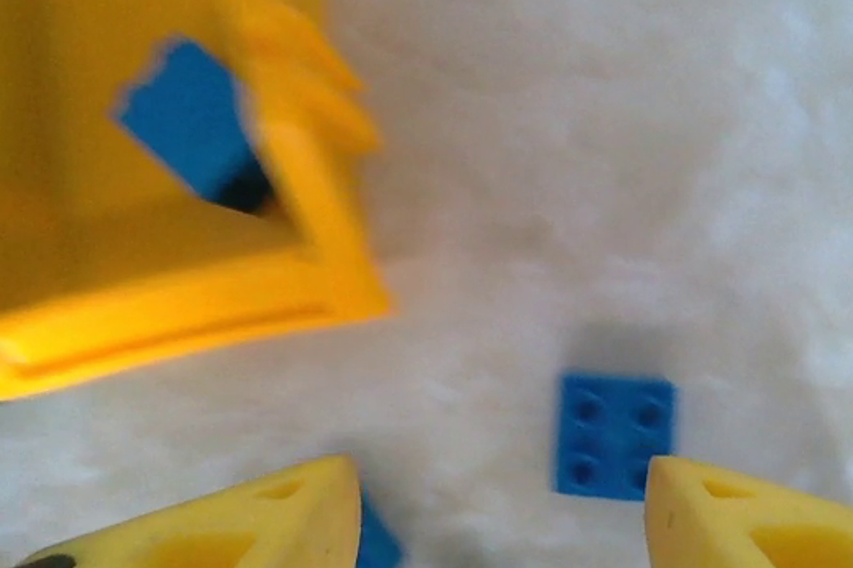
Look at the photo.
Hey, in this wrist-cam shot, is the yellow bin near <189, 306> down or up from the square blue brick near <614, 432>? up
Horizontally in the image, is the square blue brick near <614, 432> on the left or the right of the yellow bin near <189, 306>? right
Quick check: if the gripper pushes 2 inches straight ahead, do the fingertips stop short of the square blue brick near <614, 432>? yes
